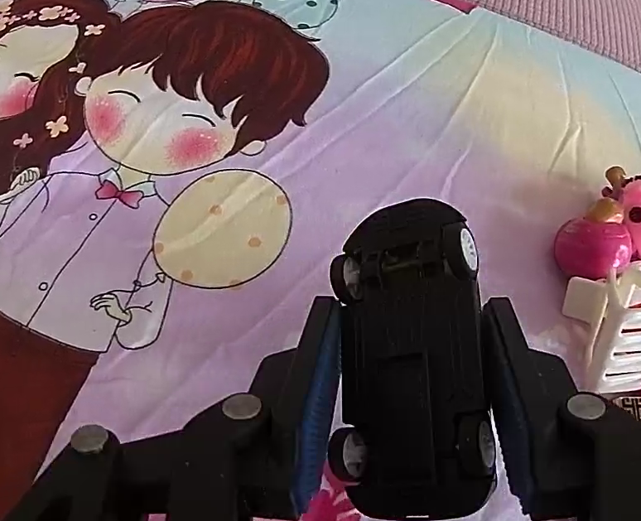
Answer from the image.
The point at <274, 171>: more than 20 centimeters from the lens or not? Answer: Yes.
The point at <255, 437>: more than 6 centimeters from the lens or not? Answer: Yes.
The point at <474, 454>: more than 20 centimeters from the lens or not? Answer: No.
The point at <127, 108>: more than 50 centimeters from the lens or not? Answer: No.
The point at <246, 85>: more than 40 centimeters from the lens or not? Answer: No.
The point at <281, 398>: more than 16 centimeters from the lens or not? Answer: No.
